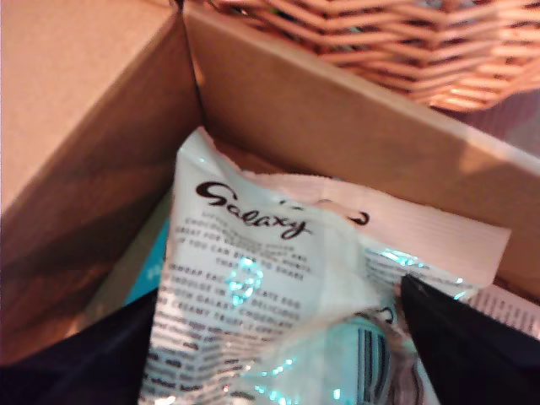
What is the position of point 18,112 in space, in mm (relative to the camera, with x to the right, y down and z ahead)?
(-68, -25, 102)

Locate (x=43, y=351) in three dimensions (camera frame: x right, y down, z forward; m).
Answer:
(-0.053, 0.033, 0.087)

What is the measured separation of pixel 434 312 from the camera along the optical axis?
0.350 feet

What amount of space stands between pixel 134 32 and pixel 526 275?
0.550 feet

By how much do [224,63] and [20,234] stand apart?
0.078 m

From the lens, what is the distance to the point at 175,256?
3.86 inches

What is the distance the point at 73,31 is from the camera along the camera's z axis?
11.0 cm

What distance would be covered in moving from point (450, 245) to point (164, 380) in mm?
101

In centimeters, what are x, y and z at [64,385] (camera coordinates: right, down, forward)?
(-4.1, 3.5, 7.5)

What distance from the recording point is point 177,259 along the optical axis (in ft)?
0.321

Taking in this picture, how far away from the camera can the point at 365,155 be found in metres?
0.134

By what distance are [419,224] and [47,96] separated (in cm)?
12.3

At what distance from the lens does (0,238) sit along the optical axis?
0.315 feet

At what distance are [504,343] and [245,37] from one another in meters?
0.103

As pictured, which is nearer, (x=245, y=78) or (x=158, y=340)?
(x=158, y=340)

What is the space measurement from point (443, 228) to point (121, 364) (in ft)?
0.363

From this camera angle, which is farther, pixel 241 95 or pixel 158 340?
pixel 241 95

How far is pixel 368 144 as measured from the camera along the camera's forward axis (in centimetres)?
12.8

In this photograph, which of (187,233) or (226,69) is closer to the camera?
(187,233)

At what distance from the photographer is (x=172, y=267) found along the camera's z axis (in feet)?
0.319

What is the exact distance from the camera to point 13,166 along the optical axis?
97 millimetres
